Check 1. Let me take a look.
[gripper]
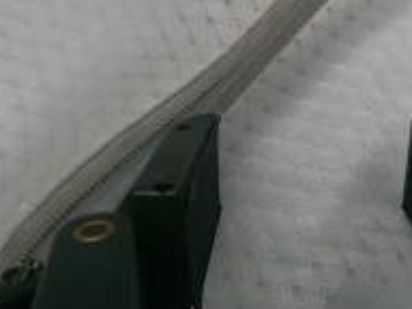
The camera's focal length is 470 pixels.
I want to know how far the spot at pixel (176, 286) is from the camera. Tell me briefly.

Looks like 7.1 centimetres.

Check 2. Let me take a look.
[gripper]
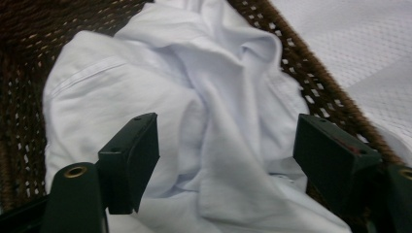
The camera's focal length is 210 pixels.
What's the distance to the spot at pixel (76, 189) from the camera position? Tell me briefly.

Around 5.5 centimetres.

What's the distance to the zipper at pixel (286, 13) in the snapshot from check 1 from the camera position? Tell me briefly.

13.1 centimetres.

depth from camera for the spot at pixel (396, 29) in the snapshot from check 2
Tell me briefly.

29.9 centimetres or so.

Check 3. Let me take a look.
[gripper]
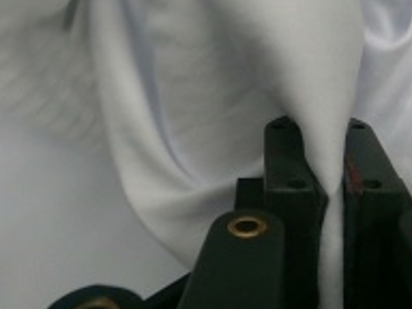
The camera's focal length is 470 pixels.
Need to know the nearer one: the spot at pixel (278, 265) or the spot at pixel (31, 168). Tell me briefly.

The spot at pixel (278, 265) is in front.

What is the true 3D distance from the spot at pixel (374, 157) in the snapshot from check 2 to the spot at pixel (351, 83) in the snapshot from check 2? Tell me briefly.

Around 25.0 centimetres, point to point.

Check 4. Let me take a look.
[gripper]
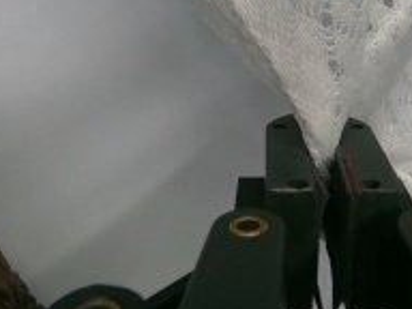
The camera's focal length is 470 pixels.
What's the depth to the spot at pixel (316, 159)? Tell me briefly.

The spot at pixel (316, 159) sits about 8.9 centimetres away.

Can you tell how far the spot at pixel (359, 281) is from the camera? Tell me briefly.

The spot at pixel (359, 281) sits about 7.5 centimetres away.

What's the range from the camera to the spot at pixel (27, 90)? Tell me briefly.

Somewhere near 13.3 centimetres.

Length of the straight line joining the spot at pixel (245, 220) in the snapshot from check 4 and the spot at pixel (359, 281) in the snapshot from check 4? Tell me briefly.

They're about 2.2 centimetres apart.

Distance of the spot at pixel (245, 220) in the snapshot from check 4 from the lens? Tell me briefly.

7.2 centimetres or so.

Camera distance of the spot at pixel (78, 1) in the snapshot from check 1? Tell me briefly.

Roughly 14.1 centimetres from the viewpoint.

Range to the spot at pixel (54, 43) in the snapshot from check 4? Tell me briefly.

13.6 centimetres from the camera.

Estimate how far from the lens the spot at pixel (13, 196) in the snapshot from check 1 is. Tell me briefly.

I'd say 10.4 centimetres.

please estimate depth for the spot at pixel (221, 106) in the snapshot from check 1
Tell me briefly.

Maybe 11.2 centimetres.

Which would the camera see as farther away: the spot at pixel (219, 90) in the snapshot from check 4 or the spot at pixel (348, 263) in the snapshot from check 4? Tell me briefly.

I'd go with the spot at pixel (219, 90) in the snapshot from check 4.

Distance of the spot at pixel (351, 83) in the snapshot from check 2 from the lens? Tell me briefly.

Maybe 27.0 centimetres.

